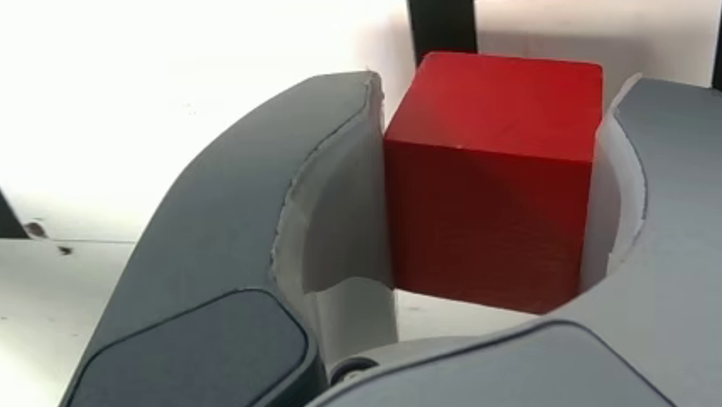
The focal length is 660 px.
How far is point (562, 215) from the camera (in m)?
0.116
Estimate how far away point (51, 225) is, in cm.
26.0
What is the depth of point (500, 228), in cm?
12.1
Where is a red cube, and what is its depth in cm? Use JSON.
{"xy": [469, 223], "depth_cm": 12.3}
